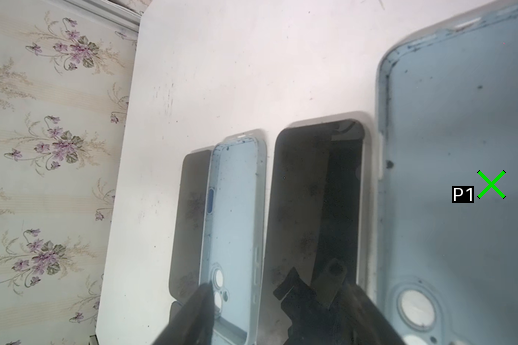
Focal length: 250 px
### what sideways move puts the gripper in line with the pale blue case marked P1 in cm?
right: 8.7 centimeters

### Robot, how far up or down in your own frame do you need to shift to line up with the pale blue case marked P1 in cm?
up: 3.3 centimeters

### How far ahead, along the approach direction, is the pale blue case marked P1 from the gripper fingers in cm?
2.1 centimeters

